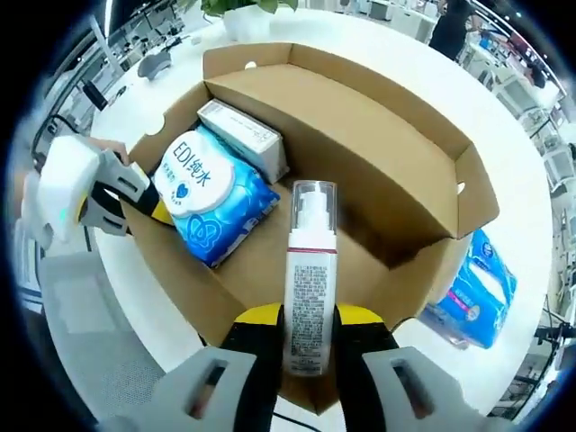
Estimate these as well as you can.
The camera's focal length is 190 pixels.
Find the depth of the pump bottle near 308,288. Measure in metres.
approx. 0.094 metres
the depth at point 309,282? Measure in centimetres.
approx. 9.5 centimetres
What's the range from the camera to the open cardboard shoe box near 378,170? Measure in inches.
approx. 4.4 inches
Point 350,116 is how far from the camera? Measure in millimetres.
approx. 149 millimetres
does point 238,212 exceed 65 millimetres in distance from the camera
yes
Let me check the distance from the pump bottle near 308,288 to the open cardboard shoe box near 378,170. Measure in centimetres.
approx. 8.3 centimetres
